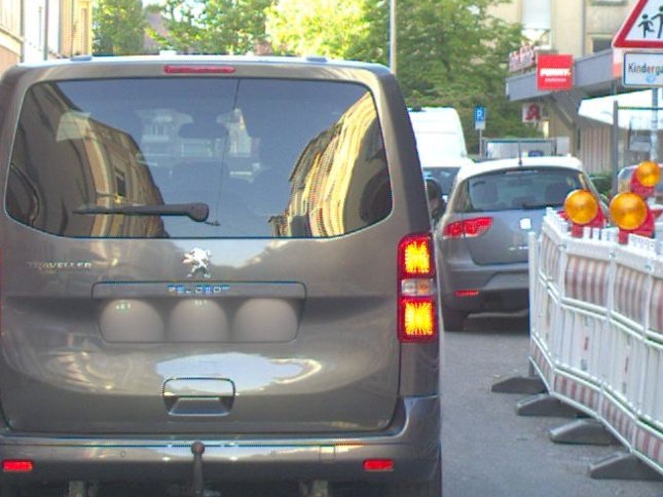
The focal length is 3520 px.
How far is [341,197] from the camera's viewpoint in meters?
12.5

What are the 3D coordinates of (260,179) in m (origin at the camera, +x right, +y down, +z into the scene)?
(-0.25, -0.24, 12.55)

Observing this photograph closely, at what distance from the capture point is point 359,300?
12.5m

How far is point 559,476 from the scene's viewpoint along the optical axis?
1711 cm

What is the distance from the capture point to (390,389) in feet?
41.2

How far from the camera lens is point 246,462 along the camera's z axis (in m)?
12.3

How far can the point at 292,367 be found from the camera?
12564mm

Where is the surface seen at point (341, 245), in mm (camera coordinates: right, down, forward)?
(37, -8, 12532)

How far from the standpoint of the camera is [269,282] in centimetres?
1249

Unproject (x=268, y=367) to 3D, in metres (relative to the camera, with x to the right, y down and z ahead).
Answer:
(-0.22, 0.42, 12.56)

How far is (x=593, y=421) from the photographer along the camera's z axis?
824 inches

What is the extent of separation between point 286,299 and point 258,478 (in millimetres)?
641

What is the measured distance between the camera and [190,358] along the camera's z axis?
12547 millimetres

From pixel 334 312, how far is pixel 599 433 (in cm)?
697
